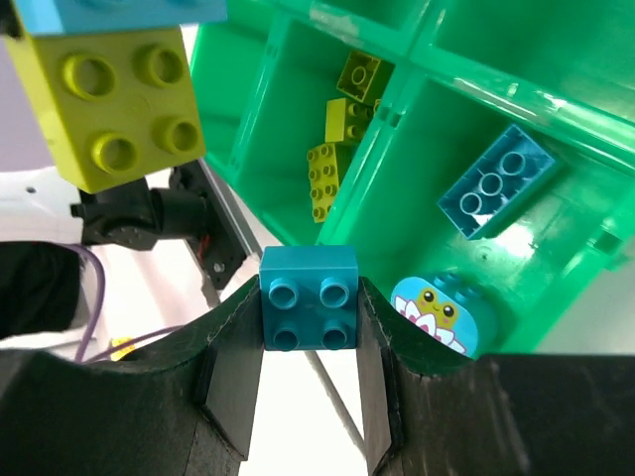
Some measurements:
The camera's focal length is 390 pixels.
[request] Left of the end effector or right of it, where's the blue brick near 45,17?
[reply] Left, as far as I can tell.
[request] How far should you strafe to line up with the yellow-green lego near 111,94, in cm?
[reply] I'd say 3.9 cm left.
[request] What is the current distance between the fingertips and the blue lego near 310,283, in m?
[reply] I'd put it at 0.023 m.
